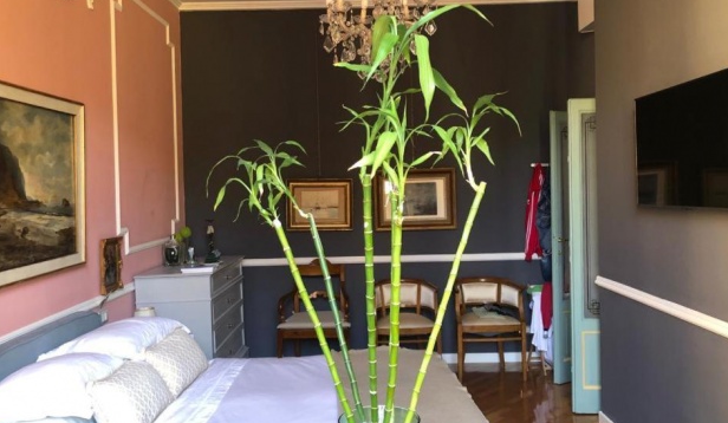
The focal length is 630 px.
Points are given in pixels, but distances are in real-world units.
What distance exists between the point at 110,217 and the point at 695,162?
123 inches

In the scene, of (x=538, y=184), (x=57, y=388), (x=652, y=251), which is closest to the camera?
(x=57, y=388)

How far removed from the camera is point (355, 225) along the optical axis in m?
5.49

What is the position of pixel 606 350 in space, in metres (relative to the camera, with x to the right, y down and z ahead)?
(1.48, 0.85, 3.86)

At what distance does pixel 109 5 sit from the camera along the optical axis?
380cm

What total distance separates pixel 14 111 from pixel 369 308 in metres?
2.18

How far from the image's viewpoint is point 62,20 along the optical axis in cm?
317

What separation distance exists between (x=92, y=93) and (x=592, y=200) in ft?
10.7

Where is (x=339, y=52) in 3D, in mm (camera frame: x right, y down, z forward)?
(-214, -1400, 5534)

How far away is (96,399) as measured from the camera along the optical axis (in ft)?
7.13

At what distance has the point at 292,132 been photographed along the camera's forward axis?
5477 mm

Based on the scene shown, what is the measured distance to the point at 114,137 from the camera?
12.5 ft

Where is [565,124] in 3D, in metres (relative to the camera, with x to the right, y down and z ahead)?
(1.55, -0.67, 4.86)

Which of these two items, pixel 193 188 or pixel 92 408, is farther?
pixel 193 188

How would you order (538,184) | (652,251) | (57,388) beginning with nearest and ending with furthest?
(57,388) → (652,251) → (538,184)

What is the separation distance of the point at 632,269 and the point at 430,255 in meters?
2.23

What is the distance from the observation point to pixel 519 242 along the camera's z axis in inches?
217

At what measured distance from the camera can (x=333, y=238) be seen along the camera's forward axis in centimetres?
550

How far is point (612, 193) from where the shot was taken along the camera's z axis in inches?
146

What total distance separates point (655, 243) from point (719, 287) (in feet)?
2.00

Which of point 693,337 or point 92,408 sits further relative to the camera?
point 693,337

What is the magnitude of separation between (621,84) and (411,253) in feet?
8.16

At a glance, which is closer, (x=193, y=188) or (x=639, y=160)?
(x=639, y=160)
